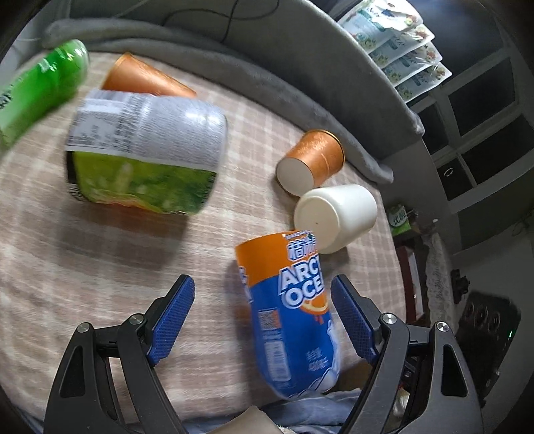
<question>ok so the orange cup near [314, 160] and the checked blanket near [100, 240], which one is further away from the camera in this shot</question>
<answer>the orange cup</answer>
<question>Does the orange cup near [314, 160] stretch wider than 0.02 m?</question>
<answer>yep</answer>
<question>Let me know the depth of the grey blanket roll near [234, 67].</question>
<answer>0.244 m</answer>
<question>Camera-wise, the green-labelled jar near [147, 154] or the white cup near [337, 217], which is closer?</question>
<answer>the green-labelled jar</answer>
